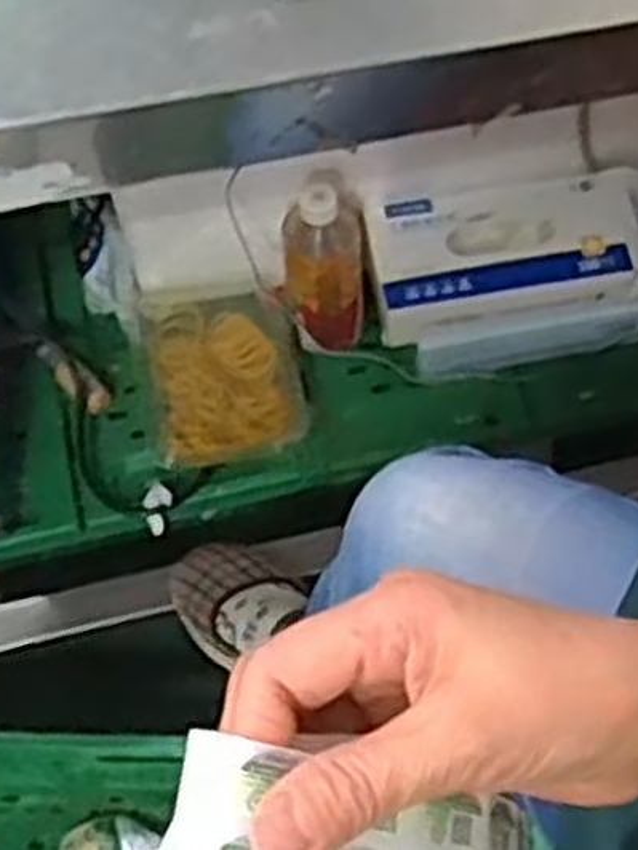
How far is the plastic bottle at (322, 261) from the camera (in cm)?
104.0
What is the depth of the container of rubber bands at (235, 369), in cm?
107.3
